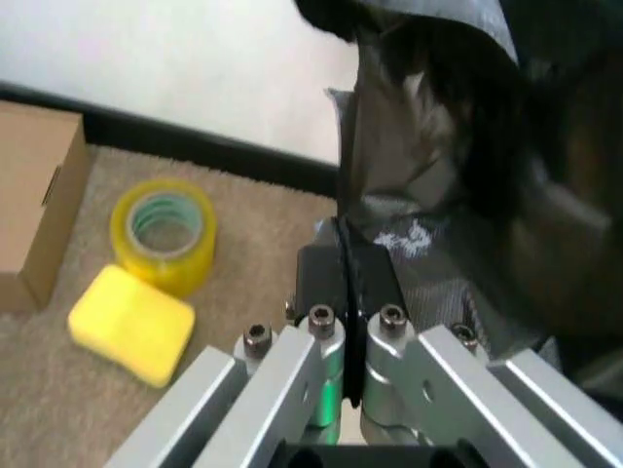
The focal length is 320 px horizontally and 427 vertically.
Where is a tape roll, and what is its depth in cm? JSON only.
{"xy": [163, 221], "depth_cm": 42.6}
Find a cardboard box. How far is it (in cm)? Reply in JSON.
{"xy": [44, 155], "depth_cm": 36.3}
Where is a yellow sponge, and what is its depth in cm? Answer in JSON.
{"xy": [139, 327], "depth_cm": 33.2}
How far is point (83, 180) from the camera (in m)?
0.419
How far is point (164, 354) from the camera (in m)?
0.328
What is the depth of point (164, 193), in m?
0.412
